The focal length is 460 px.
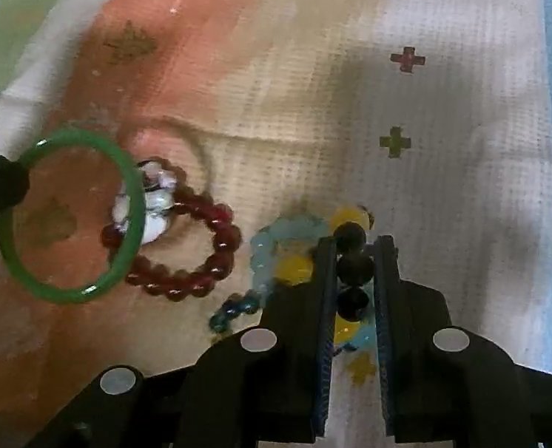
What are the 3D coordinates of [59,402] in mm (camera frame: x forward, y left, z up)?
(217, 122, -101)

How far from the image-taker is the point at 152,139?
0.26 metres

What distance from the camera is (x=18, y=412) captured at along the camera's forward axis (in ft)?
0.71

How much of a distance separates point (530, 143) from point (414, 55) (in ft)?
0.27

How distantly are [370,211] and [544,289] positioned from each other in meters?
0.09

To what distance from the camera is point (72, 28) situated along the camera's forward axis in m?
0.31

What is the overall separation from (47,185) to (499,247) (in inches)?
10.20

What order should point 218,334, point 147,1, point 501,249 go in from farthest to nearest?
point 147,1 → point 218,334 → point 501,249

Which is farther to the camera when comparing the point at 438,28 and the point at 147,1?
the point at 147,1

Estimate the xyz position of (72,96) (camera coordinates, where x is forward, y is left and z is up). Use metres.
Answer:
(0.284, 0.143, 0.080)

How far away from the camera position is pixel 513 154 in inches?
7.92

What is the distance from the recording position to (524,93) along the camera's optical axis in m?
0.21

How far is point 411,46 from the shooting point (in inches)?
9.35

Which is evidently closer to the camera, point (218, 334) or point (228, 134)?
point (218, 334)

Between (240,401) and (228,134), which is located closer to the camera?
(240,401)

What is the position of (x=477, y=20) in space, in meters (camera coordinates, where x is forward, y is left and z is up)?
(0.233, -0.119, 0.121)

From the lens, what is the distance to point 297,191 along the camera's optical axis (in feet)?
0.75

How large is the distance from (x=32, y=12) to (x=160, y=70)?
181 millimetres

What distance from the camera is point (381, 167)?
0.22 meters

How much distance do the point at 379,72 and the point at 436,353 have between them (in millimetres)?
196

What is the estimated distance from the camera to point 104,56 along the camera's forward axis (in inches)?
11.39

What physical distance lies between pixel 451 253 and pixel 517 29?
14.6 cm

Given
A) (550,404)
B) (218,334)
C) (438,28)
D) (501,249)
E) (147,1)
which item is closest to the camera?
(550,404)
